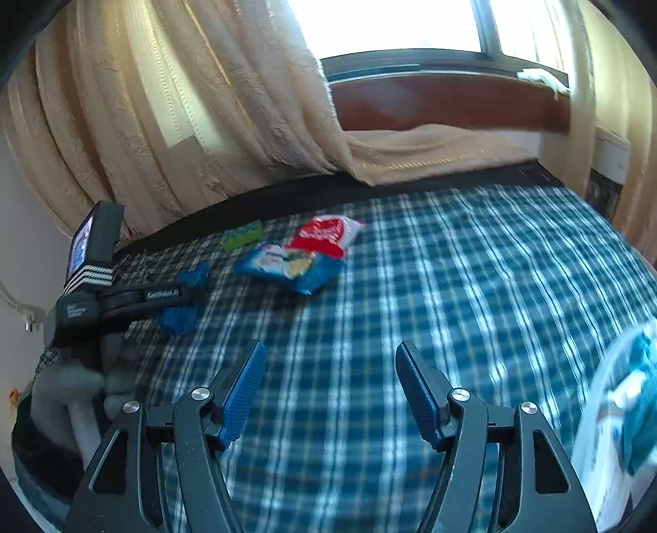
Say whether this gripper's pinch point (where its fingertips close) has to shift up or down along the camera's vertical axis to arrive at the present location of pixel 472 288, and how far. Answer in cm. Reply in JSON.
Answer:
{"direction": "up", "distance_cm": 2.8}

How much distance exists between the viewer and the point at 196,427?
0.057 m

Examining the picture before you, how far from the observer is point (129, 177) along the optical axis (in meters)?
0.364

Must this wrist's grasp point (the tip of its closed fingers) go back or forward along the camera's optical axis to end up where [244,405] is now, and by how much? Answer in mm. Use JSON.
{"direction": "back", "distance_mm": 45}

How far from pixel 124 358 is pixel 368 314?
30.8 cm

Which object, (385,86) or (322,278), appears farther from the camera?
(385,86)

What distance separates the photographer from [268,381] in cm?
18.5

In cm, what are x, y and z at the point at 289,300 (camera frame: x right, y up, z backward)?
(-3.8, -2.1, -24.0)

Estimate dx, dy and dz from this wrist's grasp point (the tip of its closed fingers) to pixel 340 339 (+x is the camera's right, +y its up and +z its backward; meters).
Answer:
(0.008, -0.012, -0.067)

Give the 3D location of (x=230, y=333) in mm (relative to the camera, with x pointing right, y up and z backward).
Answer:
(-95, -53, -228)

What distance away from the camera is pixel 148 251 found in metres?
0.419

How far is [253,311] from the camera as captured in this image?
23.9 centimetres

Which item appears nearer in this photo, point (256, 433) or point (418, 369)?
point (418, 369)

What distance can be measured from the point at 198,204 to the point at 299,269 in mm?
363

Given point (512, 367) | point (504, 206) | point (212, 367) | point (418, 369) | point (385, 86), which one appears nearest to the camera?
point (418, 369)

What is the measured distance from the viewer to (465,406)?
0.216 feet

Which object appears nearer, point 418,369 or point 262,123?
point 418,369

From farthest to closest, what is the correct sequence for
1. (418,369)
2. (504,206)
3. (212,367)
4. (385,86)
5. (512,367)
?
1. (385,86)
2. (504,206)
3. (212,367)
4. (512,367)
5. (418,369)

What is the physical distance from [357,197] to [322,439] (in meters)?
0.302

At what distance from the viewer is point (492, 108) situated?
0.322 m

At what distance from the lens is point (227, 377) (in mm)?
85

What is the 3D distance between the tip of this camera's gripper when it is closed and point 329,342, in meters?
0.070

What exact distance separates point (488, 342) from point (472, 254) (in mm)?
99

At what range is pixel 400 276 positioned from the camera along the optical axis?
22.7cm

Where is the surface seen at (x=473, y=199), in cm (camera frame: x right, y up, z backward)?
(19.0, 10.4, -28.3)

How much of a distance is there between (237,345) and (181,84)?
0.374 metres

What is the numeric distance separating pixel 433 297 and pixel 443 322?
0.026 meters
